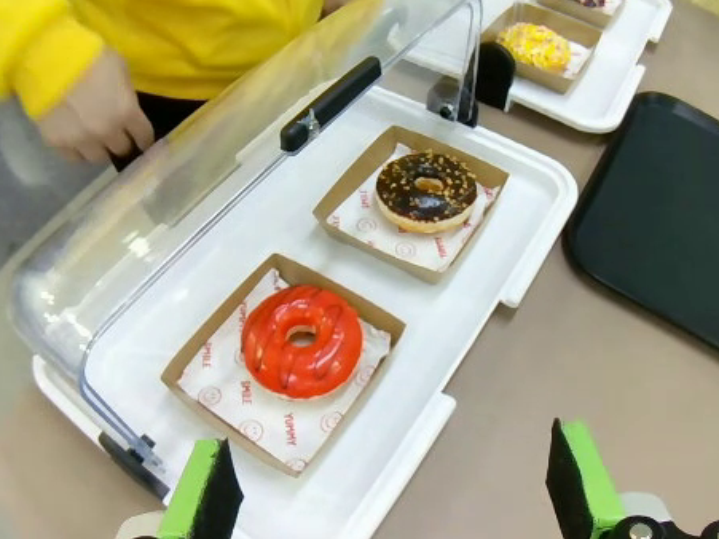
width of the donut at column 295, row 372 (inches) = 3.5
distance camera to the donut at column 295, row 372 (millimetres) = 405
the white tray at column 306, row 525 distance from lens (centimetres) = 37.5
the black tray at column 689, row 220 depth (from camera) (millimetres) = 536
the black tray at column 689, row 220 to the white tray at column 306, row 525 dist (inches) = 18.9
